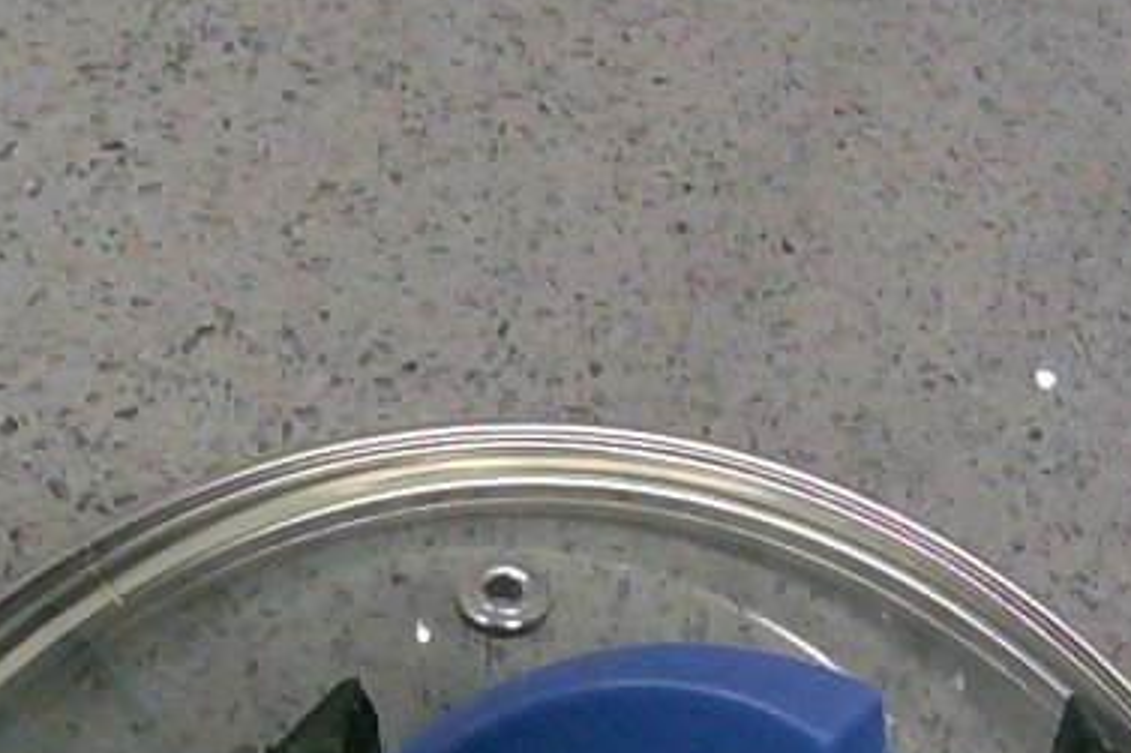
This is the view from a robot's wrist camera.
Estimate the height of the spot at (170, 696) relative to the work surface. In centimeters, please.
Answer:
0.0 centimetres.
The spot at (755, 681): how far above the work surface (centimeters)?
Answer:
6.1 centimetres.
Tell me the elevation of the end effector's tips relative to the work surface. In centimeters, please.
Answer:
4.0 centimetres.
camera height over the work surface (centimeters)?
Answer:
13.1 centimetres.
